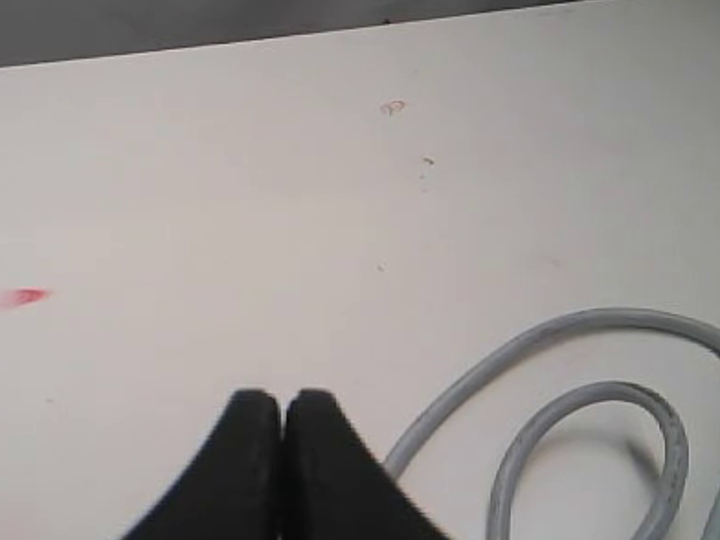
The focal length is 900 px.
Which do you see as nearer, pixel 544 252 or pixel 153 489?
pixel 153 489

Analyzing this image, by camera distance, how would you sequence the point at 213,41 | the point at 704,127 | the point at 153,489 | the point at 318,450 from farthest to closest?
the point at 213,41, the point at 704,127, the point at 153,489, the point at 318,450

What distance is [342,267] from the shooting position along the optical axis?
44.3 cm

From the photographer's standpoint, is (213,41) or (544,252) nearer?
(544,252)

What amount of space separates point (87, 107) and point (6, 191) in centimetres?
10.7

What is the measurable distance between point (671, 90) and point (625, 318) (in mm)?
217

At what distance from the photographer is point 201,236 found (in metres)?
0.471

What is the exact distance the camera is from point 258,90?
602 mm

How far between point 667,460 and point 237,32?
790mm

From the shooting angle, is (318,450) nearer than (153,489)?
Yes

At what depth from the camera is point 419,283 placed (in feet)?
1.411

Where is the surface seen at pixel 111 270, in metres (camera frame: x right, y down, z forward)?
(-0.126, 0.001, 0.450)

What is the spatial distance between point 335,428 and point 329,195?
0.397m

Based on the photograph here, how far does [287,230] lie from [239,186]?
0.055 metres

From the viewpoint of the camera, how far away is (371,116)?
56.4 cm

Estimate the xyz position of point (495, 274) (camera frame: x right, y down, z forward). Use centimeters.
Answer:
(6.3, 0.2, 43.4)

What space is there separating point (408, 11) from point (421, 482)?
752mm

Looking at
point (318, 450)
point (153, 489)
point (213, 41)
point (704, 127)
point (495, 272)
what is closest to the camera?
point (318, 450)

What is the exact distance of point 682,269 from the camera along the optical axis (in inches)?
16.89

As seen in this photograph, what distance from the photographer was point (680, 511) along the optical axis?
32.8cm

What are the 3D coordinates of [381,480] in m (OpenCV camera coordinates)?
(0.002, 0.021, 0.093)

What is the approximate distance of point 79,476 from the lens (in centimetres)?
34.7

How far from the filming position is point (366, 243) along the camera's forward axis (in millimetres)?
458
